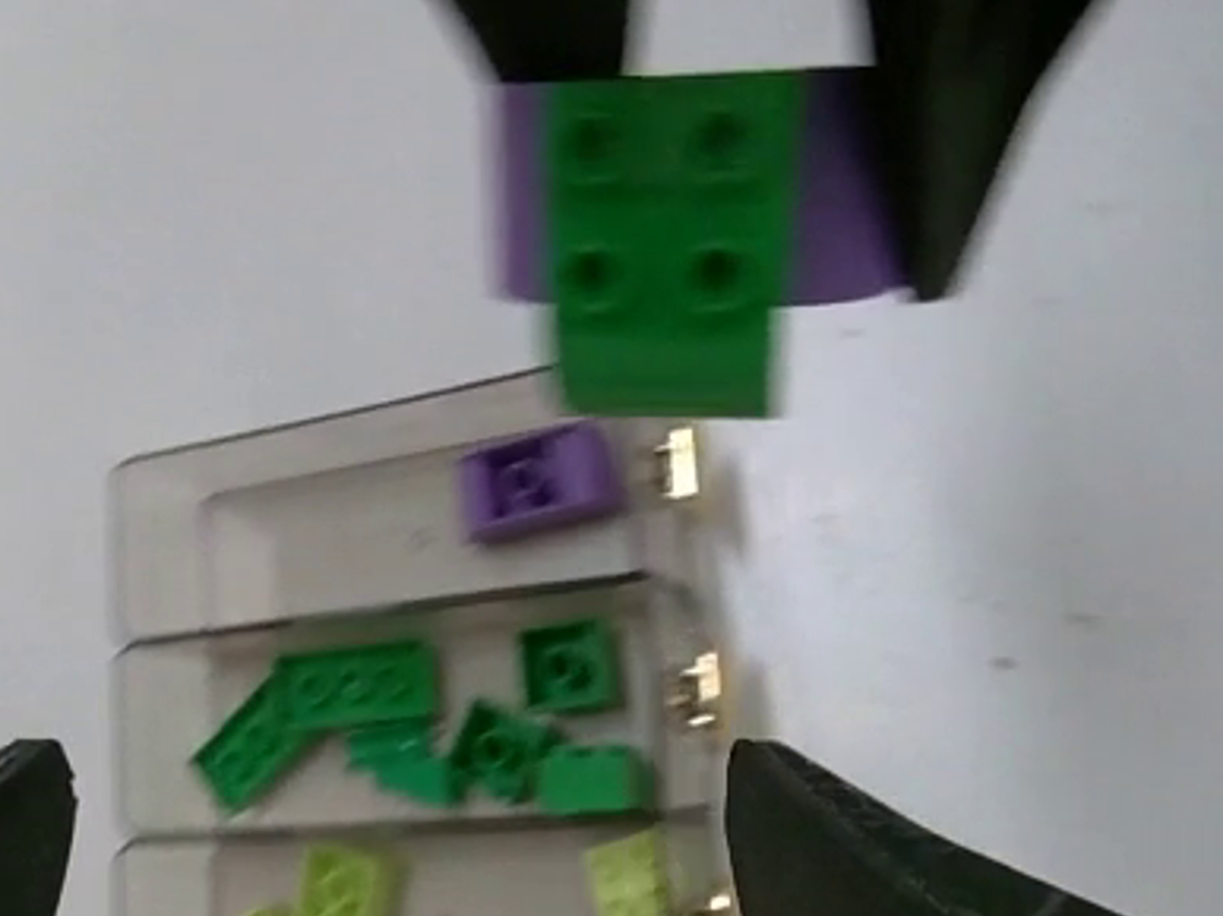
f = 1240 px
**Would the purple brick at (548, 478) have to shift left in the image to move horizontally toward the green brick at (346, 683)?
A. no
B. yes**
B.

**If someone meant to list the green brick at (346, 683) and the green block at (668, 168) from left to right but mistakenly went right to left, which would they name first, the green block at (668, 168) or the green brick at (346, 683)?
A. the green block
B. the green brick**
A.

**Would a line sliding down from the top of the photo reach the green brick at (346, 683) before the purple brick at (548, 478)?
A. yes
B. no**
B.

**If this scene were split into depth-ordered layers for compositing, would the layer for the green block at (668, 168) sit above the layer for the purple brick at (548, 478)?
A. yes
B. no**
A.

